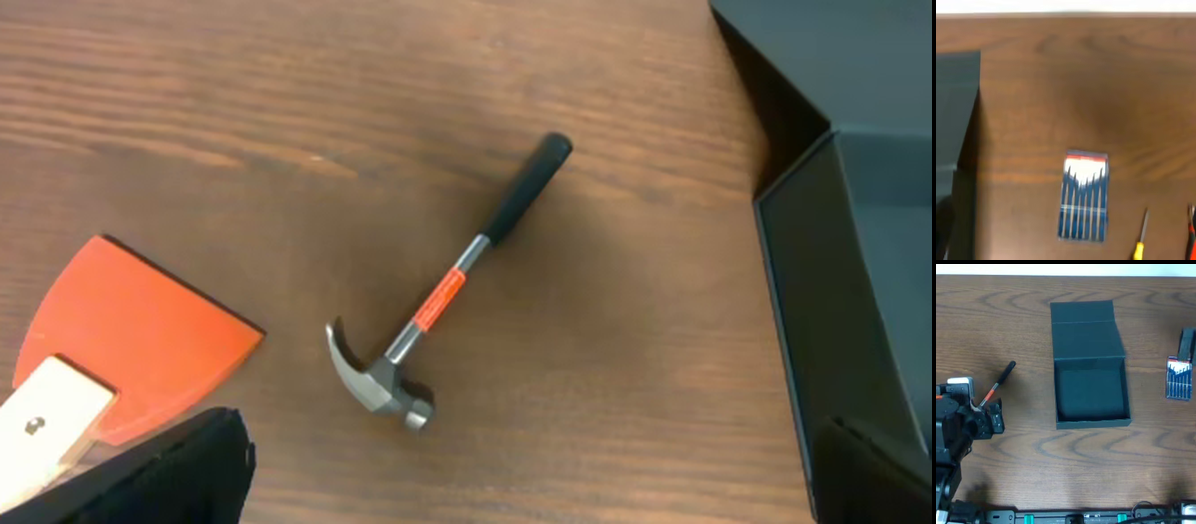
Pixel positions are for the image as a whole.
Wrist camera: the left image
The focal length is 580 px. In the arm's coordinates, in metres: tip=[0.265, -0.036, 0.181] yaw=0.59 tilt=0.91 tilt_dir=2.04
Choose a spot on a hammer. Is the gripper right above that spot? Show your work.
Hammer: pixel (459, 282)
Spot straight below the gripper: (463, 486)
Offset right in the image ≈ -0.010 m
Offset up in the image ≈ 0.095 m
Image right, in the arm's axes = (cos(yaw), sin(yaw)) = (cos(0.59), sin(0.59)) = (0.831, 0.556)
Image up, in the arm's axes = (-sin(yaw), cos(yaw)) = (-0.556, 0.831)
Move = offset right * image right + offset up * image up = -0.010 * (0.831, 0.556) + 0.095 * (-0.556, 0.831) = (-0.061, 0.073) m
New position = tip + move = (0.265, -0.036) + (-0.061, 0.073) = (0.204, 0.037) m
Distance to move = sqrt((-0.061)^2 + 0.073^2) = 0.095 m
Lined up (within 0.02 m)? 0.095 >= 0.02, so no
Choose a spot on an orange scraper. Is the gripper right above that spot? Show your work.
Orange scraper: pixel (128, 329)
Spot straight below the gripper: (463, 486)
Offset right in the image ≈ -0.157 m
Offset up in the image ≈ 0.063 m
Image right, in the arm's axes = (cos(yaw), sin(yaw)) = (cos(0.59), sin(0.59)) = (0.831, 0.556)
Image up, in the arm's axes = (-sin(yaw), cos(yaw)) = (-0.556, 0.831)
Move = offset right * image right + offset up * image up = -0.157 * (0.831, 0.556) + 0.063 * (-0.556, 0.831) = (-0.165, -0.035) m
New position = tip + move = (0.265, -0.036) + (-0.165, -0.035) = (0.100, -0.071) m
Distance to move = sqrt((-0.165)^2 + (-0.035)^2) = 0.169 m
Lined up (within 0.02 m)? 0.169 >= 0.02, so no
